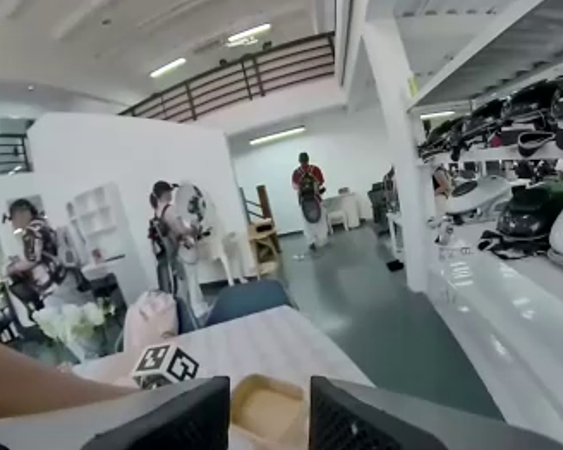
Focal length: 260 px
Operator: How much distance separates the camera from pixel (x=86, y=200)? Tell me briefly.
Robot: 10.7 ft, roughly.
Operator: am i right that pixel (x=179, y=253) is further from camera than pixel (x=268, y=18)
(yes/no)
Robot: No
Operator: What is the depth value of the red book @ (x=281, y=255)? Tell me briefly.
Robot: I don't see the red book anywhere in the frame.
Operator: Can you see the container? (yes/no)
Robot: Yes
